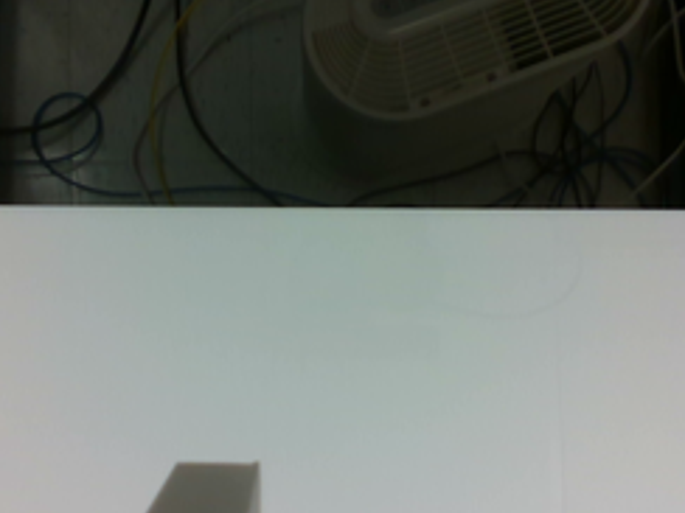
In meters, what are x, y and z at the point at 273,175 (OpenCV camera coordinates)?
(-0.126, -0.149, 1.571)

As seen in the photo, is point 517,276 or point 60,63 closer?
point 517,276

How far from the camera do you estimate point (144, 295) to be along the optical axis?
18.03 inches

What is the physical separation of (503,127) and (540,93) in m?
0.15

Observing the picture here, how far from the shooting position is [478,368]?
17.89 inches

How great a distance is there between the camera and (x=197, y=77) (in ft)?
5.19

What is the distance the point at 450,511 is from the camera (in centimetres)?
44.8

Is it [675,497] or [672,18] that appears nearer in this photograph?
[675,497]

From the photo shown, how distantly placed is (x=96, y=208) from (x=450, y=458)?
22.8 cm

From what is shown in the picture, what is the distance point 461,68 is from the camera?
111.0cm

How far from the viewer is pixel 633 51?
1.62m

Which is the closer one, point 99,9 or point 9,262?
point 9,262

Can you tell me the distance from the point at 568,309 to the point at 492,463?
0.300 ft

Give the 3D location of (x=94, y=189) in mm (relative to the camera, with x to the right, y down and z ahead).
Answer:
(-457, -124, 1568)

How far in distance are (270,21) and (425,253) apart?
121.8 centimetres

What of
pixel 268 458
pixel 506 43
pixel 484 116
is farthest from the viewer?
pixel 484 116

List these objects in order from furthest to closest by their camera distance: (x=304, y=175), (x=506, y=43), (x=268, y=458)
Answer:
(x=304, y=175) > (x=506, y=43) > (x=268, y=458)

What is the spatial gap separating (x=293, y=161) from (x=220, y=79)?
0.667 ft

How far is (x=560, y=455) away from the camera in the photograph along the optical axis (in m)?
0.45

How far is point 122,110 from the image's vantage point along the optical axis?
5.176 ft

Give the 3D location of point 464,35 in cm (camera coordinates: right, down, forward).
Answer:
(15.5, -28.3, 111.5)

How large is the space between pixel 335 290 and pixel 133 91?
1.22 m

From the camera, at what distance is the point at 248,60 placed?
158.7 centimetres
